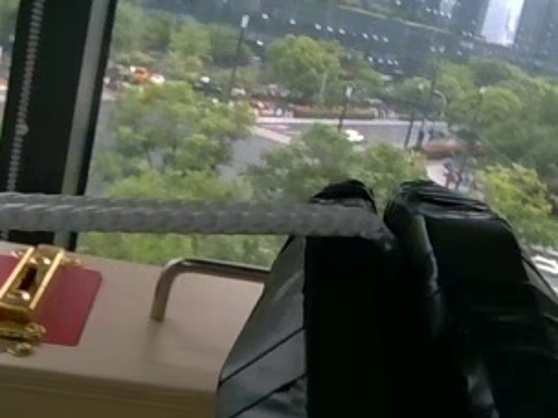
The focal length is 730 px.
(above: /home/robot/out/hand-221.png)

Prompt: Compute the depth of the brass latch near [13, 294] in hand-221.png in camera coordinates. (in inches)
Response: ~13.5 inches

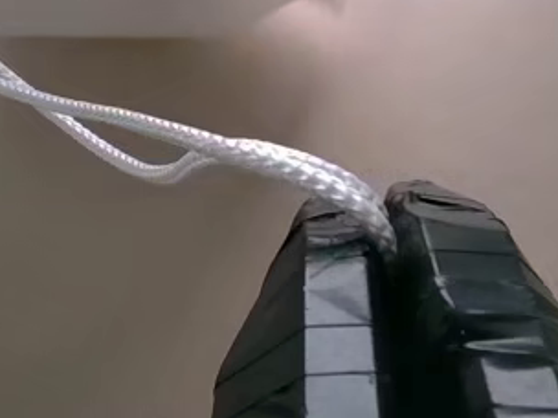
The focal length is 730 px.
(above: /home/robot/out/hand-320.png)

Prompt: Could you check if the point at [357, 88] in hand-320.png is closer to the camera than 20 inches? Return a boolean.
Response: true

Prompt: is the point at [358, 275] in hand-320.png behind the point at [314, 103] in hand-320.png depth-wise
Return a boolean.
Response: false

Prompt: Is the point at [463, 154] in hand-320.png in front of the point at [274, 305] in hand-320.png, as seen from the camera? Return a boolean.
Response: false

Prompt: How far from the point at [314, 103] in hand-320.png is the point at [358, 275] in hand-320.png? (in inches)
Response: ~6.2 inches

